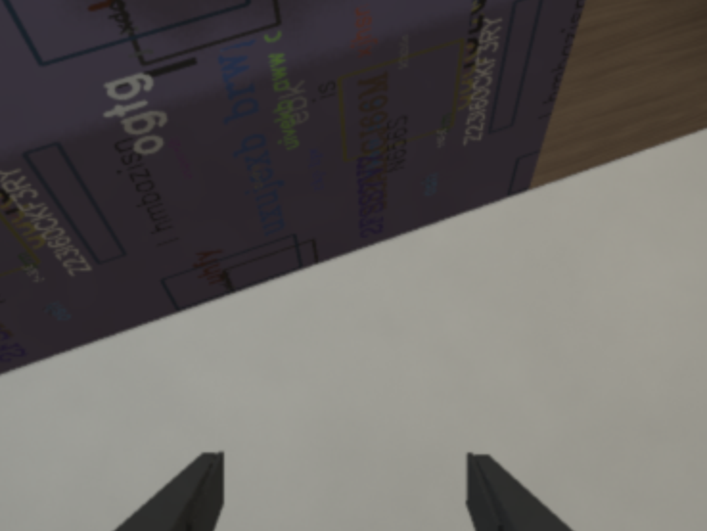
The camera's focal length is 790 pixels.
Of the surface at (384, 223) and the surface at (25, 102), which lies nearer to the camera? Answer in JSON.
=> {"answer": "surface at (25, 102)"}
How far apart are the surface at (207, 66) and the surface at (221, 190) in real space, point to point, in cm? Answer in JSON.
=> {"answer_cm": 15.0}
How far is the surface at (71, 344) from me, looking through this camera, in cm? Answer in JSON.
=> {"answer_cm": 79.9}
what is distance of the surface at (661, 31) to the camera
[cm] Answer in JSON.
=> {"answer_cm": 145.5}
Please compare the surface at (650, 106) and the surface at (221, 190) and say which is nearer to the camera. Answer in JSON.
=> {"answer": "surface at (221, 190)"}
distance camera the surface at (207, 66)
[cm] Answer in JSON.
=> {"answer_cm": 53.6}
how far apart the surface at (71, 344) and the surface at (25, 102)
[cm] Answer in JSON.
=> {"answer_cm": 35.3}
Straight-line distance, the surface at (650, 106) to the surface at (384, 223), in cm? Answer in JSON.
=> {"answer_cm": 77.8}
